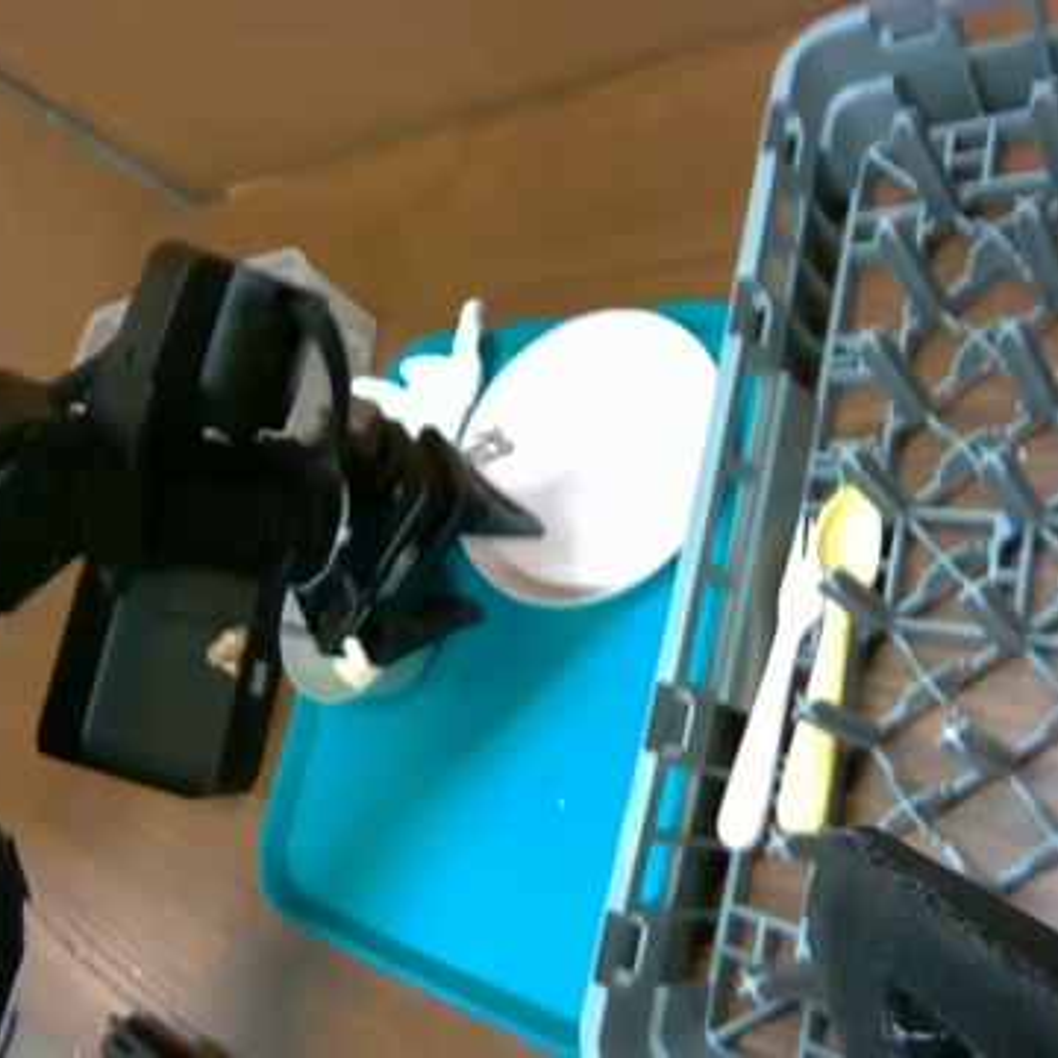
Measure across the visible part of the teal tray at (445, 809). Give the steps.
True span ≈ 23.4 cm
Edges: (411, 981), (492, 590)
Span in the image = √((492 - 411)² + (981 - 590)²) = 399 px
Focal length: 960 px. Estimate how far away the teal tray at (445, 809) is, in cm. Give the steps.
Depth = focal length × true span / span in the image = 960 × 23.4 / 399 = 56.3 cm
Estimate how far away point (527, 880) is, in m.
0.525
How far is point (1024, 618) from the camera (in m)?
0.398
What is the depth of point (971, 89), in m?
0.456
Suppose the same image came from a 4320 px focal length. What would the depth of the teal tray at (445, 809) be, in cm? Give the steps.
Depth = focal length × true span / span in the image = 4320 × 23.4 / 399 = 253.4 cm
